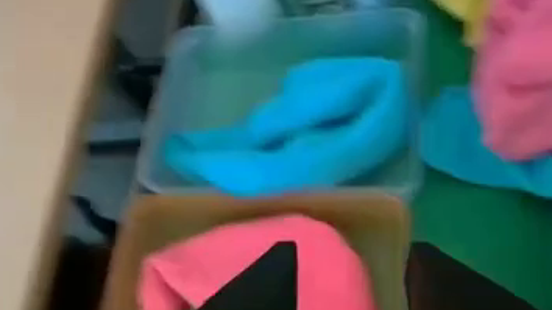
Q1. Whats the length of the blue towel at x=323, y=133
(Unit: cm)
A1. 23.6

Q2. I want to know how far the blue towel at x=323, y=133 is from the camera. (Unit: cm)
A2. 45.3

